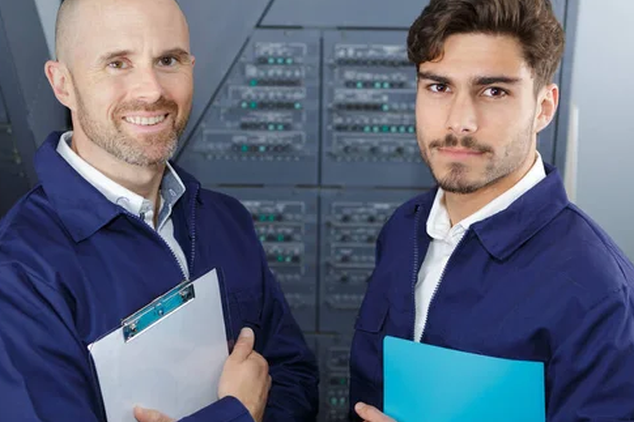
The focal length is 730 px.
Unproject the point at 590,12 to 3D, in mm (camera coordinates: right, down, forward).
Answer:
(879, -640, 2359)

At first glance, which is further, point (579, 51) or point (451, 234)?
point (579, 51)

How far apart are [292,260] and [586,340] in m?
1.34

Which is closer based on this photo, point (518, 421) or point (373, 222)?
point (518, 421)

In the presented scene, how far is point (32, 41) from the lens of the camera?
207cm

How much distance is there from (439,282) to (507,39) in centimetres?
45

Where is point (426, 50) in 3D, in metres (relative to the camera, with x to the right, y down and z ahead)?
(0.20, -0.30, 1.34)

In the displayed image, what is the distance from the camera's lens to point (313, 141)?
2.30 meters

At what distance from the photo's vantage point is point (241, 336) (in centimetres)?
139

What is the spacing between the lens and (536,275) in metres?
1.21

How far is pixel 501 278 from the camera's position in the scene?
4.10ft

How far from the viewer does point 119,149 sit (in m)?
1.32

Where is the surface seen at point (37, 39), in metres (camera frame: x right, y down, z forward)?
(-0.80, -0.49, 2.08)

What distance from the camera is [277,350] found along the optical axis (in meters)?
1.51

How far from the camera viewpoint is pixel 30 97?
2.09 metres

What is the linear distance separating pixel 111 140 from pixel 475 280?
2.27 feet

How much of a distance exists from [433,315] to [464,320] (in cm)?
7

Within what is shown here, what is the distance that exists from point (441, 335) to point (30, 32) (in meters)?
1.47

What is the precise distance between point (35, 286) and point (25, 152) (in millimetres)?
1140

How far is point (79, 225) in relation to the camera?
1235mm

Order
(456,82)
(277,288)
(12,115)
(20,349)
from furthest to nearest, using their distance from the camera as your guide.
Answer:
1. (12,115)
2. (277,288)
3. (456,82)
4. (20,349)

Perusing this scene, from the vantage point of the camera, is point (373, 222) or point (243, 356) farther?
point (373, 222)

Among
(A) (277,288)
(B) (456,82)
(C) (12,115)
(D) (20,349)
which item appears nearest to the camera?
(D) (20,349)
